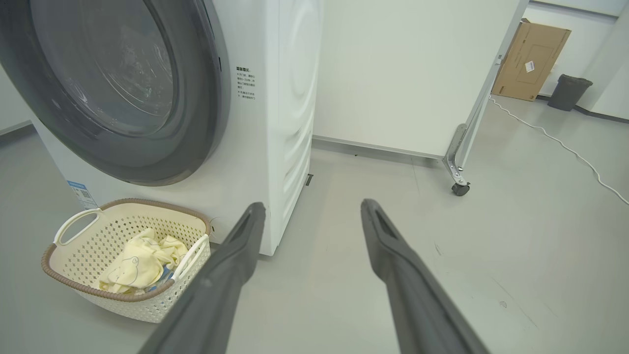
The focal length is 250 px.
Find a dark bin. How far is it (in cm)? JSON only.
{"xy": [567, 91], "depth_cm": 231.4}
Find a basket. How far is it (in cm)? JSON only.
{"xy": [123, 305], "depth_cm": 41.3}
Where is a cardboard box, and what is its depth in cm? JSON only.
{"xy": [530, 59], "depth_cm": 230.0}
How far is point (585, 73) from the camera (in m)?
2.411
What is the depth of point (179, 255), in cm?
58.7
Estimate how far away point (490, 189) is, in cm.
101.9
